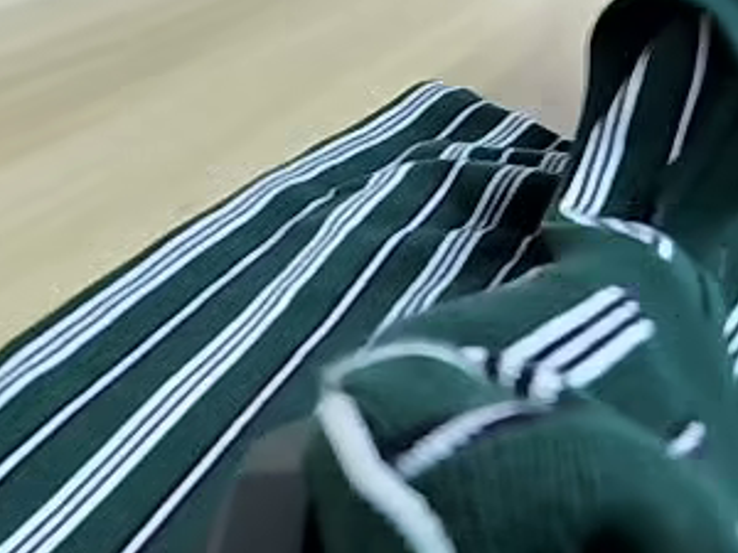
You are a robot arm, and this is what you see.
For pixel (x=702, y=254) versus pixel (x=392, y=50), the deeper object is pixel (x=392, y=50).
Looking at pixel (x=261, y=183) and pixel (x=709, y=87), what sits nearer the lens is pixel (x=709, y=87).
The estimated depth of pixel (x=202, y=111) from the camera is 31.0cm.
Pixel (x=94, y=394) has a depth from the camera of 17.2cm.
